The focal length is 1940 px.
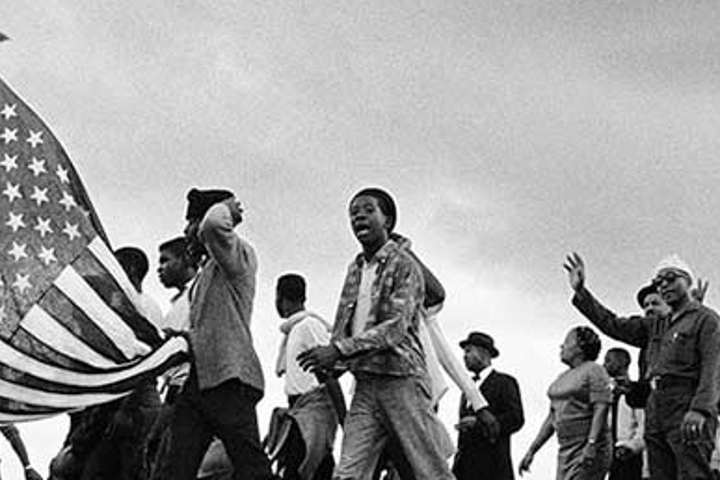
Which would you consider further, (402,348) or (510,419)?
(510,419)

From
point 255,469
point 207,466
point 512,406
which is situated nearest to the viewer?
point 255,469

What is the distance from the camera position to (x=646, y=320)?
1251 centimetres

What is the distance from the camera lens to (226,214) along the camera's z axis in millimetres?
9837

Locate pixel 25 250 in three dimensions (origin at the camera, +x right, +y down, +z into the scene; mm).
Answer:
(-1938, 61, 11150)

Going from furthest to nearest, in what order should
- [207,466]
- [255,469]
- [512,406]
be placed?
1. [512,406]
2. [207,466]
3. [255,469]

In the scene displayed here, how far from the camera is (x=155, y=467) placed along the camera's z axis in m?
10.5

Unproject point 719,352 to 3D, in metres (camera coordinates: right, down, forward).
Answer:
(2.14, 0.67, 11.81)

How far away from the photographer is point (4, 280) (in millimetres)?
11008

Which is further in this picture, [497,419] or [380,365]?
[497,419]

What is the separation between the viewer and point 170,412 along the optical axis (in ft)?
36.6

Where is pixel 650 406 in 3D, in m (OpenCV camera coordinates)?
(1.79, 1.03, 12.18)

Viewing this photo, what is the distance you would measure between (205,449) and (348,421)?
2.83ft

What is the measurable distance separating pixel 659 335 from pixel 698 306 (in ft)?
1.24

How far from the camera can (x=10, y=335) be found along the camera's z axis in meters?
10.8

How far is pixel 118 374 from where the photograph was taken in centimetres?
1092

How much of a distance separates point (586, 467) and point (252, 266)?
4.72 metres

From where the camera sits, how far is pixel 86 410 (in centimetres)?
1120

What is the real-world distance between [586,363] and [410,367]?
4.43 metres

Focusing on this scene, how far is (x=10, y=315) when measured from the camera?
10.9 metres

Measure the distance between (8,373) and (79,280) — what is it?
0.76 metres

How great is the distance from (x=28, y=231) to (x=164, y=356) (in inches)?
42.6
